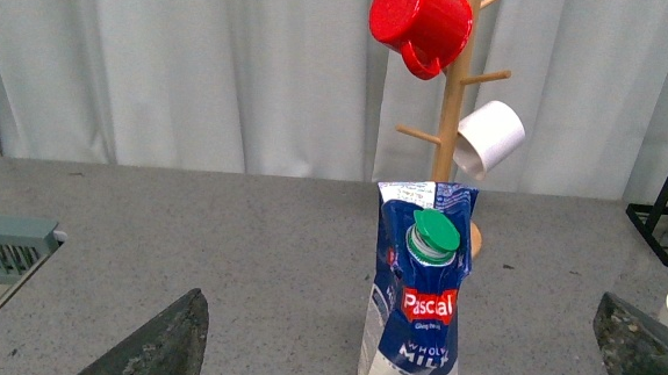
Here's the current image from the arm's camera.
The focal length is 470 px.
* **required lateral move for the red cup:** right
* **required lateral move for the milk:** right
* **vertical fingertip jog to the red cup in wrist frame:** up: 3 centimetres
* **jaw tips to the milk forward along the gripper's axis:** 13 centimetres
* **jaw tips to the red cup forward along the gripper's axis:** 35 centimetres
